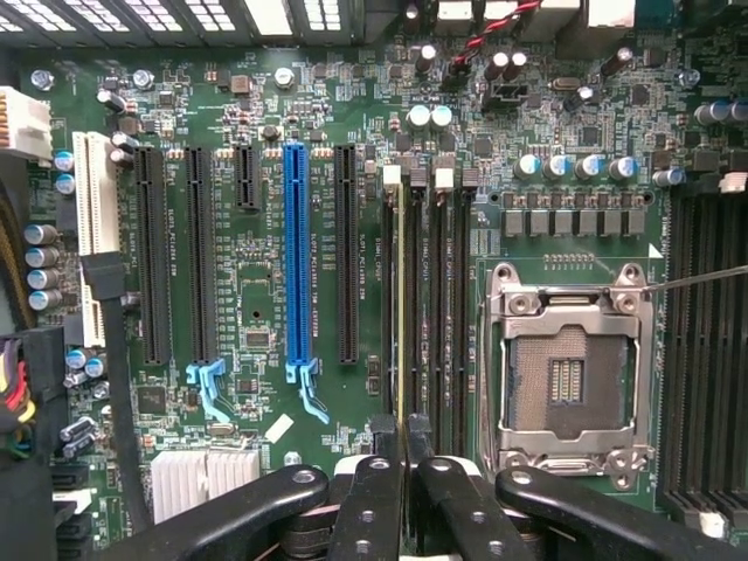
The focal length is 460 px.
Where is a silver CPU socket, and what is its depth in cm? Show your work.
Position in the image: (565, 350)
Endpoints: (481, 376), (650, 377)
Apparent size = sqrt((650 - 481)^2 + (377 - 376)^2) = 169 px
Actual size: about 7.6 cm
Distance = focal length * actual size / apparent size = 460 * 7.6 / 169 = 20.7 cm
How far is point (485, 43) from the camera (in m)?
0.189
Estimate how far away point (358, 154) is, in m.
0.194
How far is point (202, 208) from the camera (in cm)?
19.1
